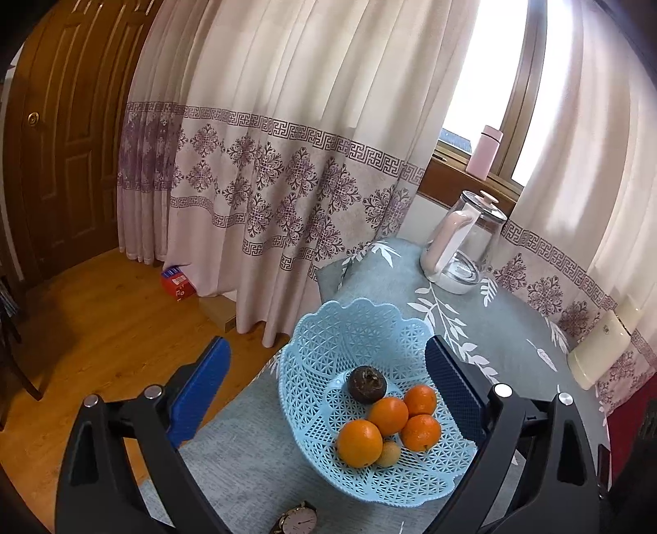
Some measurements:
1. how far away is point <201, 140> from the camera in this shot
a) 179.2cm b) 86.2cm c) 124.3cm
b
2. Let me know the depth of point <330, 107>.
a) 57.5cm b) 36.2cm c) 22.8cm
a
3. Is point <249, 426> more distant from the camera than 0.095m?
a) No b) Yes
b
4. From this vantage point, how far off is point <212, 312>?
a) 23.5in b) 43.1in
b
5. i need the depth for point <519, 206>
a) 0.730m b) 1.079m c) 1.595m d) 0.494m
d
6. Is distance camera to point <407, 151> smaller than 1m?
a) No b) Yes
b
